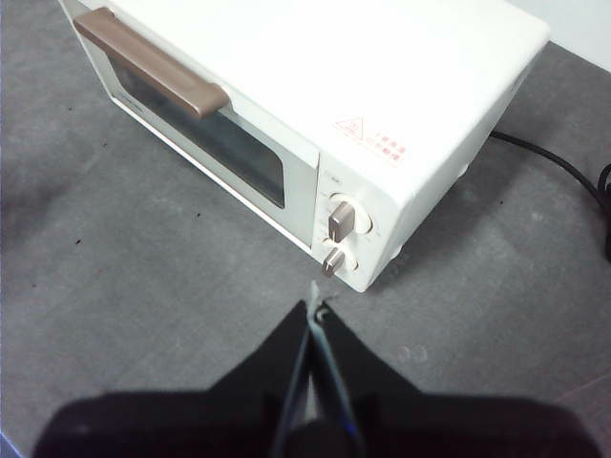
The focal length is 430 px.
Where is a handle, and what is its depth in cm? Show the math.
Pixel: (148, 62)
Endpoints: (140, 76), (160, 49)
Size in the image = √((160 - 140)² + (76 - 49)²) = 34 px
Actual size ≈ 2.4 cm
Distance from the camera = focal length × actual size / size in the image = 430 × 2.4 / 34 = 30.4 cm
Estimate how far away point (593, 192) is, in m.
0.451
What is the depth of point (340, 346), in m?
0.097
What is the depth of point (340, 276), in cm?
40.0
